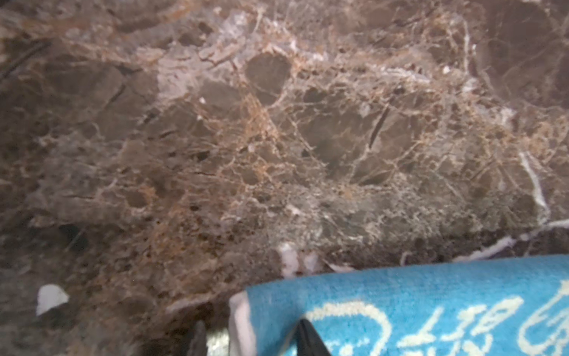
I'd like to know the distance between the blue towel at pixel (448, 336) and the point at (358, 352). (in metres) roughly 0.042 m
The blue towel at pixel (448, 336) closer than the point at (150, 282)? no
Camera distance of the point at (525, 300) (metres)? roughly 0.123 m
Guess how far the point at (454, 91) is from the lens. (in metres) roughly 0.122 m
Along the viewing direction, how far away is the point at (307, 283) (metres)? roughly 0.093 m
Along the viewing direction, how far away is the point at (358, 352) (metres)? roughly 0.106 m
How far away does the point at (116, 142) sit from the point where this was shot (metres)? roughly 0.077 m
